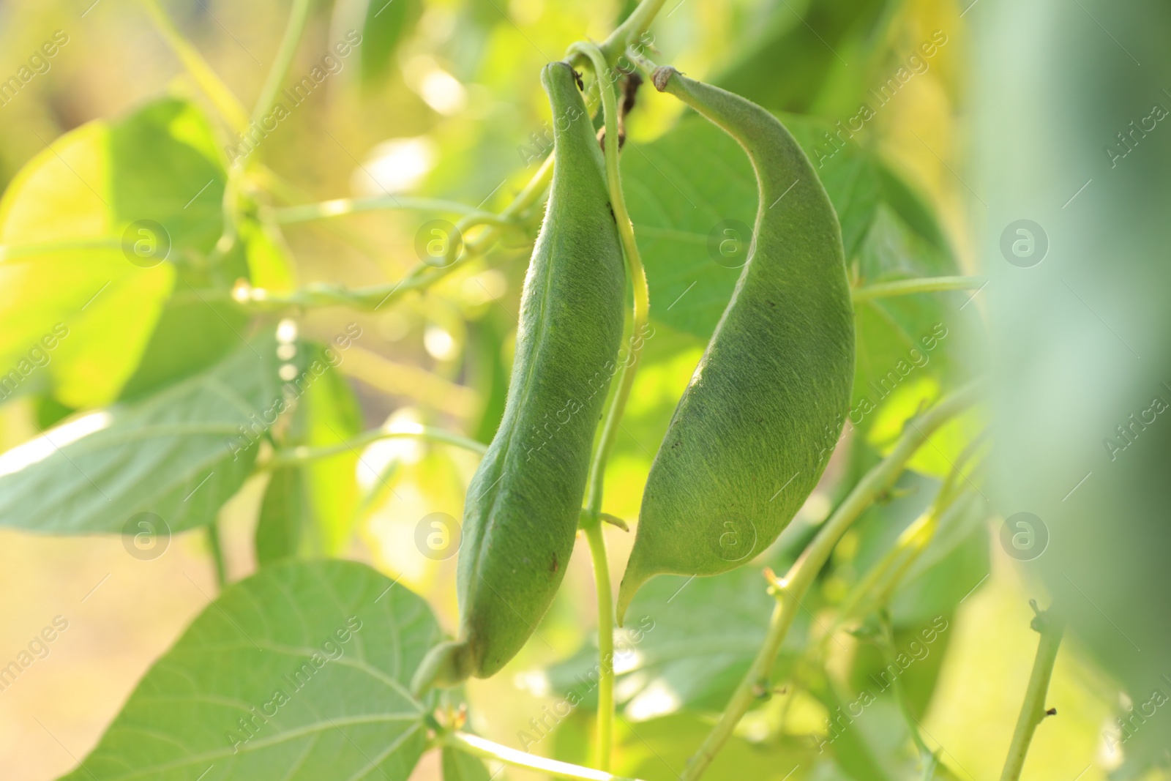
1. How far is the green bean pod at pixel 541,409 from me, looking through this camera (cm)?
About 23 centimetres
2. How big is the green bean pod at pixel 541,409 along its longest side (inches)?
About 4 inches
